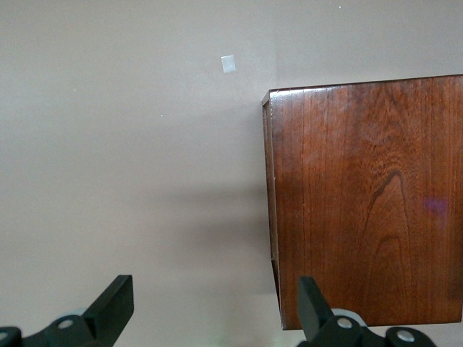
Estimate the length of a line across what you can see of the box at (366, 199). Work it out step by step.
Physical span ≈ 33.5 cm
Endpoints: (362, 83), (372, 325)
Span in the image = √((372 - 362)² + (325 - 83)²) = 242 px
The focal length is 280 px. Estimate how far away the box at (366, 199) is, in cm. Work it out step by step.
Distance = focal length · physical span / span in the image = 280 · 33.5 / 242 = 38.8 cm
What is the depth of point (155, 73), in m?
0.543
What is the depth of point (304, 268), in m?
0.386
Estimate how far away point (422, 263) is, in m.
0.379
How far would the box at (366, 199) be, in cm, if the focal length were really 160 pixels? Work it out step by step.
Distance = focal length · physical span / span in the image = 160 · 33.5 / 242 = 22.1 cm
